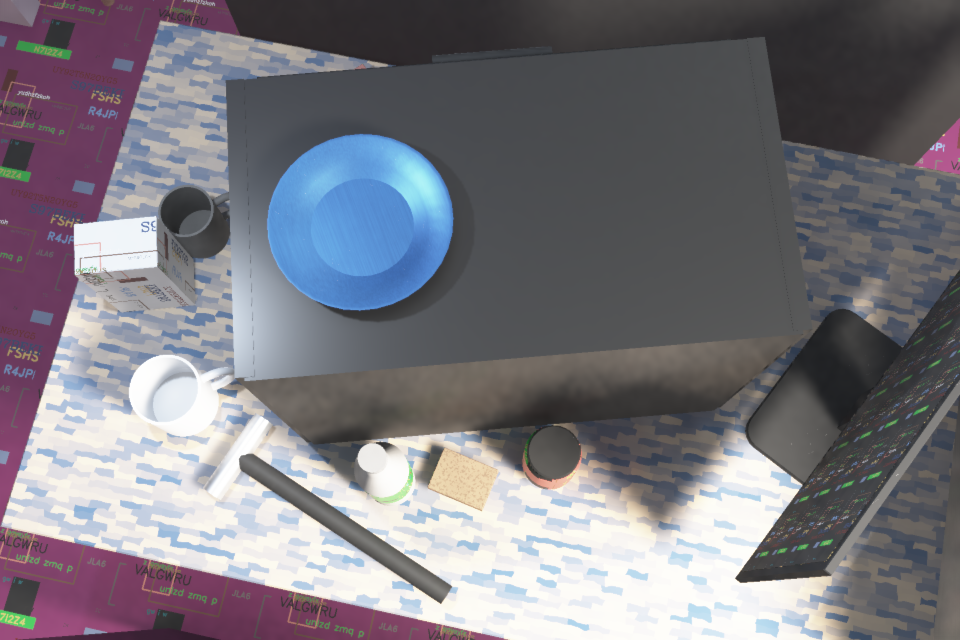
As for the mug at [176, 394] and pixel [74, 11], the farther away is pixel [74, 11].
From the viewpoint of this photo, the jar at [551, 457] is 1.3 m away.
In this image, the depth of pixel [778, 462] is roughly 1.4 m.
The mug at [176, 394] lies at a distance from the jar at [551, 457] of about 0.5 m.
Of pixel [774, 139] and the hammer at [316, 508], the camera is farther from the hammer at [316, 508].
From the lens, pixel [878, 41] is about 1.5 m away.
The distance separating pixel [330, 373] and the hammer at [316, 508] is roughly 0.4 m.
